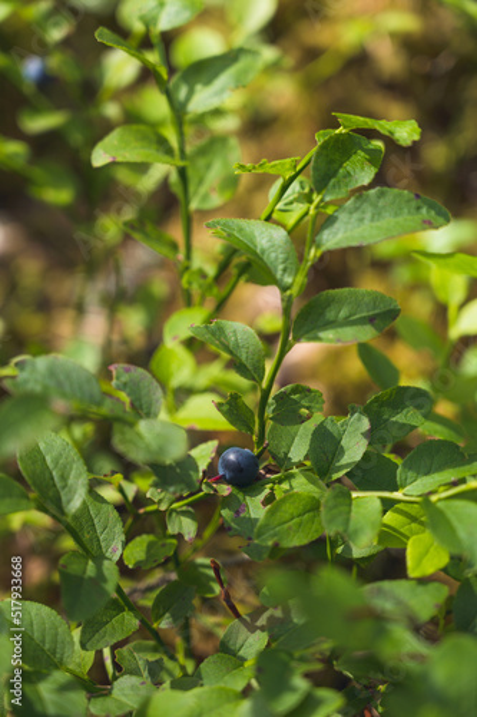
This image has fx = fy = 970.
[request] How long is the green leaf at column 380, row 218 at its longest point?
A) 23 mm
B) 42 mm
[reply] A) 23 mm
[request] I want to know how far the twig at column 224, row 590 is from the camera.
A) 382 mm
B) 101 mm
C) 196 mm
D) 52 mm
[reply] C) 196 mm
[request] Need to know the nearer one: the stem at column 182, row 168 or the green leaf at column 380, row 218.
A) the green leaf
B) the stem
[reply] A) the green leaf
